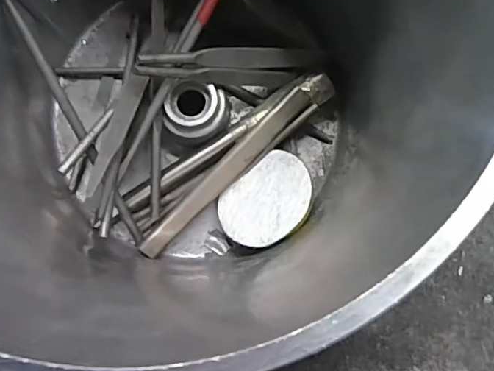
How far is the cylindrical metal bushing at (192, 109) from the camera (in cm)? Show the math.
Edges: (162, 114), (230, 114)
True size ~ 3.3 cm
Size in the image = 230 - 162 = 68 px
Focal length ~ 480 px
Distance from the camera = focal length * true size / size in the image = 480 * 3.3 / 68 = 23.3 cm
